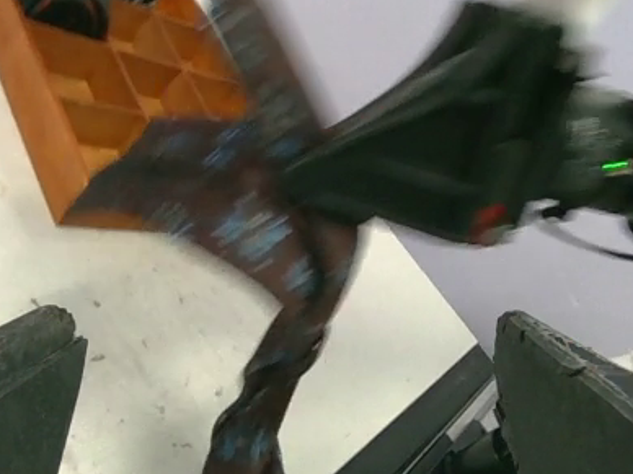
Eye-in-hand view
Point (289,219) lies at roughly 29.6cm from the camera.
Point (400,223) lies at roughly 30.9cm from the camera.
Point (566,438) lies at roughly 10.7cm from the camera.
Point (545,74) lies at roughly 28.0cm from the camera.
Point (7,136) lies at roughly 53.9cm from the camera.
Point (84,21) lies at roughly 59.0cm from the camera.
